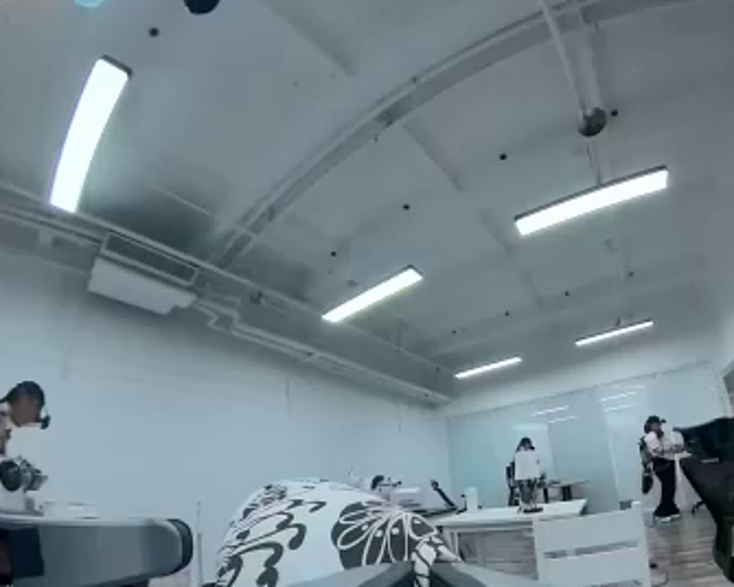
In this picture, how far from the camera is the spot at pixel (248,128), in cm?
About 253.8 cm.
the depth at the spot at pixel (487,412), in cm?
Close to 592.5 cm.
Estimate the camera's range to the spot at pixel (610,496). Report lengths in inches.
Somewhere near 154.7 in.
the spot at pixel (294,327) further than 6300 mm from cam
No
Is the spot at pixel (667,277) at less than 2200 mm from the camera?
No
